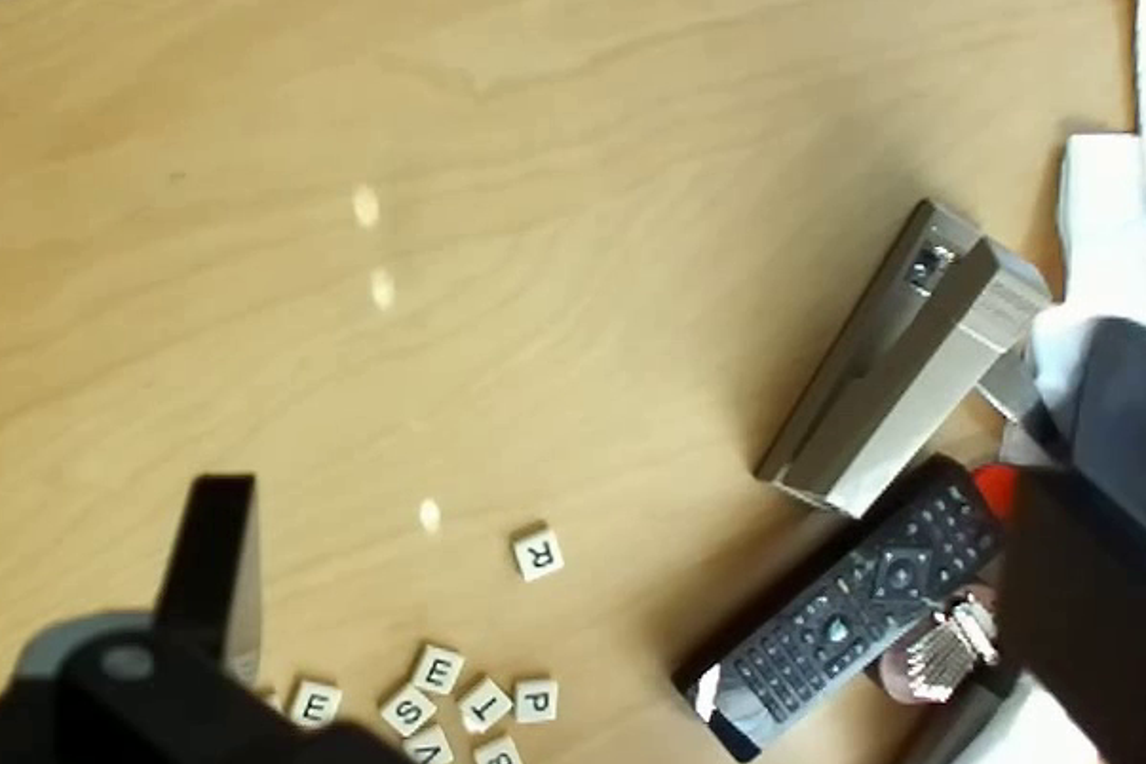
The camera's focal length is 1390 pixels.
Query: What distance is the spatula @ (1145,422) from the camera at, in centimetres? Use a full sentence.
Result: From the viewpoint of this photo, the spatula @ (1145,422) is 67.0 centimetres away.
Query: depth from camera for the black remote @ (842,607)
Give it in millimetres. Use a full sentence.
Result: The z-distance from the camera to the black remote @ (842,607) is 612 millimetres.
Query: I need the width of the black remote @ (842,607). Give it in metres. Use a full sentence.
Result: The estimated width of the black remote @ (842,607) is 0.053 metres.
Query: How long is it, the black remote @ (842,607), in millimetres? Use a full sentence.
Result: The span of the black remote @ (842,607) along its longest direction is 159 millimetres.
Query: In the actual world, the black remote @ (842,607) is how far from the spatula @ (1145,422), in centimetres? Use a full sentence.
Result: Measured point to point, the black remote @ (842,607) and the spatula @ (1145,422) are 19.1 centimetres apart.
